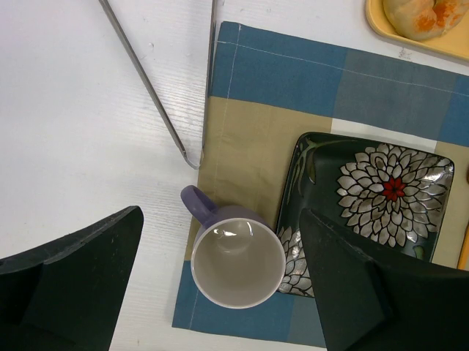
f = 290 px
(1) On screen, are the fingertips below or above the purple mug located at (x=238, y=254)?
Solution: above
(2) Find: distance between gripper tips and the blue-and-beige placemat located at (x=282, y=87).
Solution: 22.3 centimetres
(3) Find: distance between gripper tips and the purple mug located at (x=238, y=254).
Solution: 20.0 centimetres
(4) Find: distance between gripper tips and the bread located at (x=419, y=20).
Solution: 31.1 centimetres
